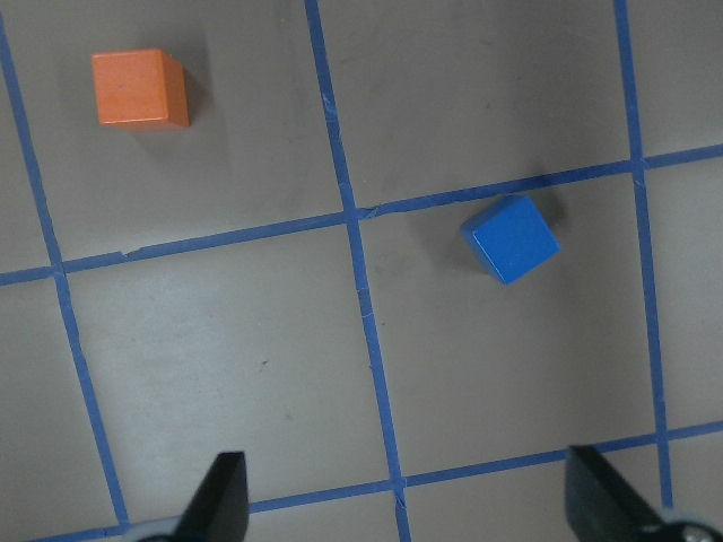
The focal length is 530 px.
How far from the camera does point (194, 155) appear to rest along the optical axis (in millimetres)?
420

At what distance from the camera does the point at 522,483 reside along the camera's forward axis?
0.467 meters

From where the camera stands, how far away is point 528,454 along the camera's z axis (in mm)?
462

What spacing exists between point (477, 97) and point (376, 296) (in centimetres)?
17.9

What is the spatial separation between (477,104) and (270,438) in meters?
0.329

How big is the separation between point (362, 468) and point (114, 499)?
0.722ft

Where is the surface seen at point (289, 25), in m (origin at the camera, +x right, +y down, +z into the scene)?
(-0.057, -0.191, 0.407)

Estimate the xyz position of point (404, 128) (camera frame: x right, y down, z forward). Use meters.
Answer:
(0.033, -0.114, 0.420)

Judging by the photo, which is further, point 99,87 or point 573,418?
point 573,418

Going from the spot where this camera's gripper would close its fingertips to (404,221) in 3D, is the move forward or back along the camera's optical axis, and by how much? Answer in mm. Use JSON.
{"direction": "forward", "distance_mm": 271}

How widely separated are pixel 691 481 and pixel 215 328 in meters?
0.444

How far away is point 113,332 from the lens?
44.0 cm

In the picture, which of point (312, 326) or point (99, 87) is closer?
point (99, 87)

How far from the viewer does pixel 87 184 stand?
42.2cm

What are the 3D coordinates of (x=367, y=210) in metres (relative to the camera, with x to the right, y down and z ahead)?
(0.003, -0.049, 0.429)

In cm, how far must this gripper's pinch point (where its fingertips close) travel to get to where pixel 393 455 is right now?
31.8

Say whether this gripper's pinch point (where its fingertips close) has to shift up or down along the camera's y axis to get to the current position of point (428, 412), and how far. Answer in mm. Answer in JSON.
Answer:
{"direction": "down", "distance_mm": 65}

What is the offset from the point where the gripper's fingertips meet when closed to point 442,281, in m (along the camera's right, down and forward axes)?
(0.054, -0.049, 0.279)

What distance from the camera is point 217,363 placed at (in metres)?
0.445

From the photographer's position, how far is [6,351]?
0.441 meters

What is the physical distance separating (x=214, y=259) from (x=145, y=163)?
0.093m

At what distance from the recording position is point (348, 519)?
0.469 metres

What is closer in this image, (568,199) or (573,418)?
(568,199)

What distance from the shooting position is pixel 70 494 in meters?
0.461

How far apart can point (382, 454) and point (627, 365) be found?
0.225 metres
